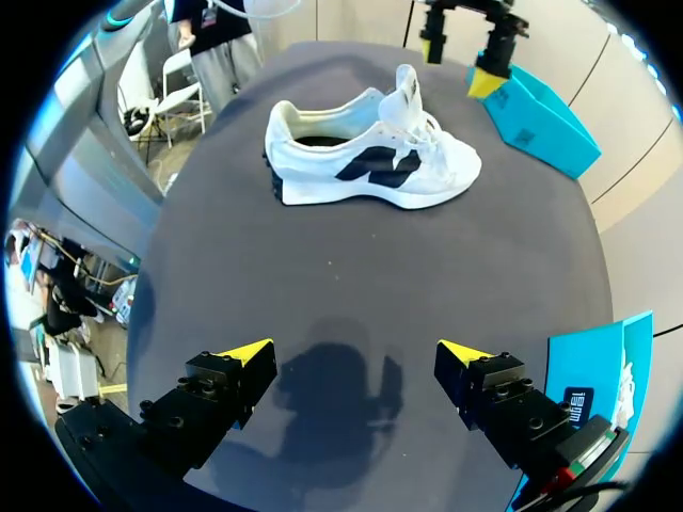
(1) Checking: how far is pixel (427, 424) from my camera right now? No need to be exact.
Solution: roughly 20 centimetres
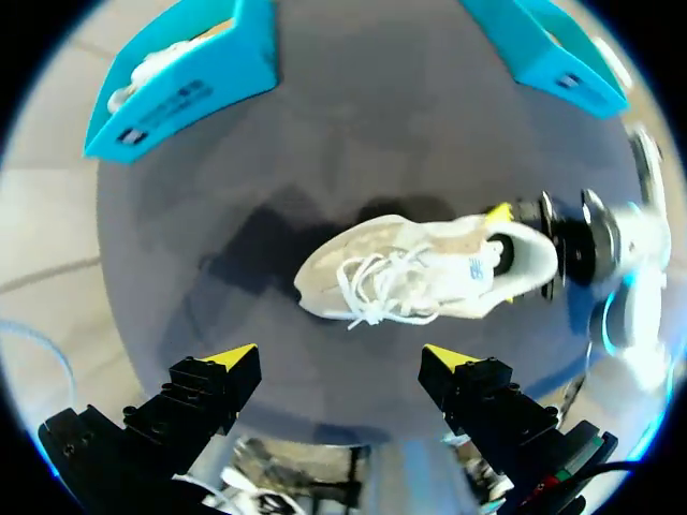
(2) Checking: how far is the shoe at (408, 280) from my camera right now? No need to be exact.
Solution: roughly 19 centimetres
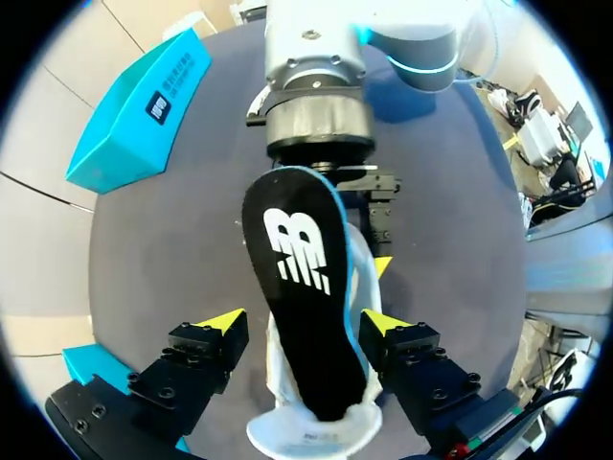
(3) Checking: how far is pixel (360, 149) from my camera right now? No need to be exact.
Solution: roughly 10 centimetres
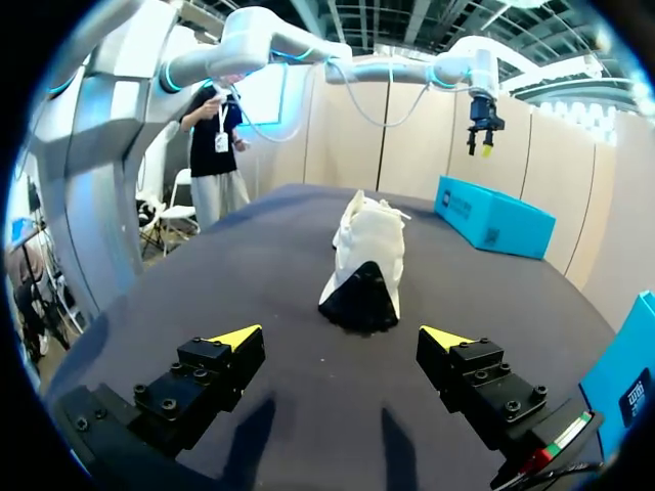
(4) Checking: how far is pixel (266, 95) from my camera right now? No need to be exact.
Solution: roughly 155 centimetres
